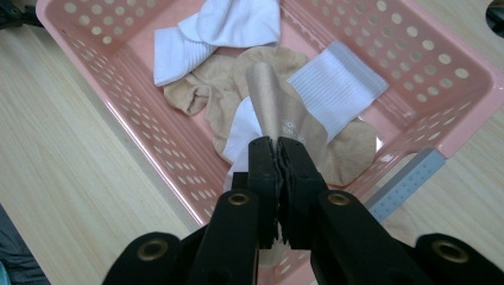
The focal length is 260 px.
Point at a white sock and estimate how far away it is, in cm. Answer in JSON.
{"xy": [181, 54], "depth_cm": 26.0}
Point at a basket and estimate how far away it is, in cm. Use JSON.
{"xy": [441, 97], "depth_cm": 20.7}
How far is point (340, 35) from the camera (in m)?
0.254
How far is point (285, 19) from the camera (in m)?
0.272
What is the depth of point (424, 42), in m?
0.186
